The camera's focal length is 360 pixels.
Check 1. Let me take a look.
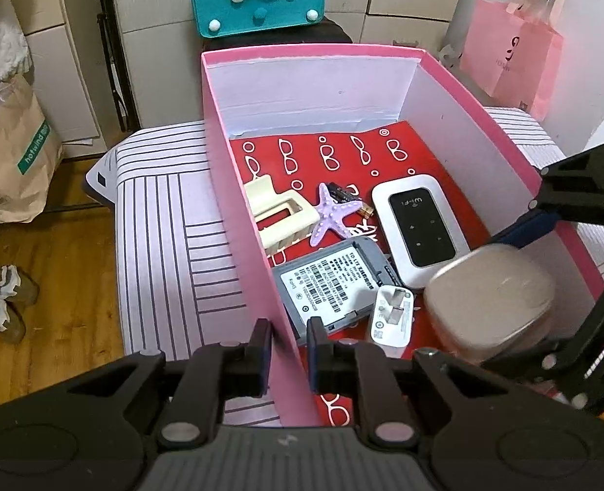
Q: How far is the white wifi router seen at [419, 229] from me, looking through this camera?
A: ~0.28m
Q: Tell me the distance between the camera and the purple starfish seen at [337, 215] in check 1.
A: ~0.29m
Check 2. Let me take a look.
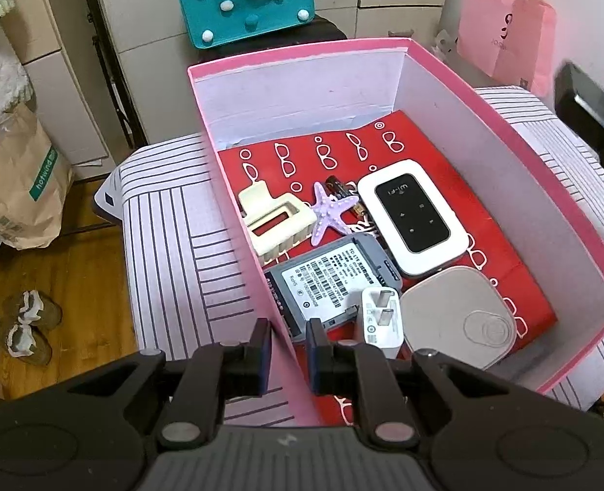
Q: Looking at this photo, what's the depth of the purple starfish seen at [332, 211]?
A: ~0.29m
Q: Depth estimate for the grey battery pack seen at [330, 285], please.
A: ~0.26m
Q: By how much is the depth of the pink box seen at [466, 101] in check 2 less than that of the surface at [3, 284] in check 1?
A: 0.56m
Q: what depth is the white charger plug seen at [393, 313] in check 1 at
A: ~0.20m
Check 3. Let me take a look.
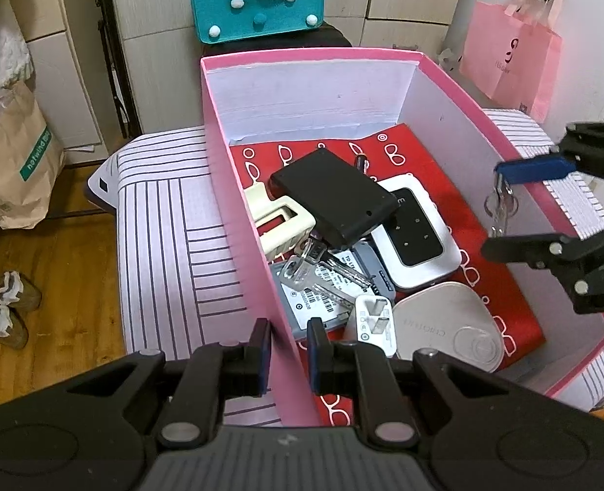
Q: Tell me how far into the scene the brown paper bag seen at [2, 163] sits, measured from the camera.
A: ~0.68m
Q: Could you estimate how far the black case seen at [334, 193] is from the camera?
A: ~0.28m
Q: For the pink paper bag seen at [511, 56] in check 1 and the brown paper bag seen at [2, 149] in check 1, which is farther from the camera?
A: the pink paper bag
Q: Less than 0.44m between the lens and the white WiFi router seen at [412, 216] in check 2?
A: yes
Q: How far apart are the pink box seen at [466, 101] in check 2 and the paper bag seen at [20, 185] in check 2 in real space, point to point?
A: ~0.99m
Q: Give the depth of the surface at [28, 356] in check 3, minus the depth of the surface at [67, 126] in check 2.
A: -0.19m
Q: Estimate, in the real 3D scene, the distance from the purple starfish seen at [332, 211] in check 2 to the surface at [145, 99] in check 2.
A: ~0.91m
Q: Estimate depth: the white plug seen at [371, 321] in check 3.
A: ~0.21m
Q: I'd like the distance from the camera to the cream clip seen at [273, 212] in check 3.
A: ~0.27m
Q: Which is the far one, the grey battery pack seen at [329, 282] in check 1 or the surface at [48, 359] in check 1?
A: the surface at [48, 359] in check 1
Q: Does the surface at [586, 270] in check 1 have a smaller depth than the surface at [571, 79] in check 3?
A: yes
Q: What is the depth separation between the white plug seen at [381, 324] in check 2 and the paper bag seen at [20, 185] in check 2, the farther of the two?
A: ~0.53m
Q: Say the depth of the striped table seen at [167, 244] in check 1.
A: ~0.28m
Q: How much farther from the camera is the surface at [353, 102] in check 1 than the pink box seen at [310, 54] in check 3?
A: 0.05m
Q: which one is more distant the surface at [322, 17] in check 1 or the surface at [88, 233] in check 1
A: the surface at [88, 233] in check 1
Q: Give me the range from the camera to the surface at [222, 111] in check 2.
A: ~0.30m
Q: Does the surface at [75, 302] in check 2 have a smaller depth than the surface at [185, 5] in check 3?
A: no
